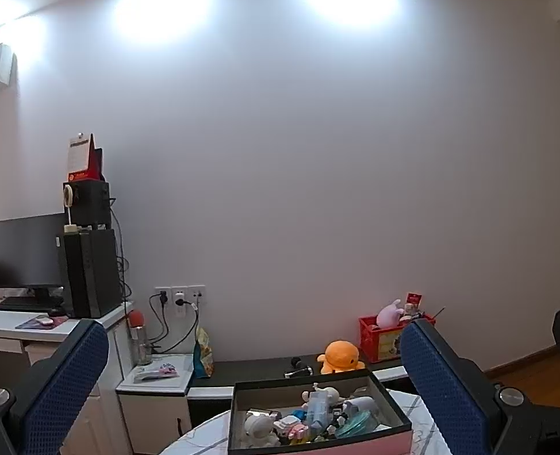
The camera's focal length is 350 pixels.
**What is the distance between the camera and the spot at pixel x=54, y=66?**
158.2 cm

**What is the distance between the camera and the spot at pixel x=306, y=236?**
167.7 cm

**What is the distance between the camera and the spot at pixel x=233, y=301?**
165.1 cm

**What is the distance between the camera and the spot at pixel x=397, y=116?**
171.4 cm

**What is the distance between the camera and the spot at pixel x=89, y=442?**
108.2 cm

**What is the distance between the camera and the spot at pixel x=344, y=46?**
169.4 cm

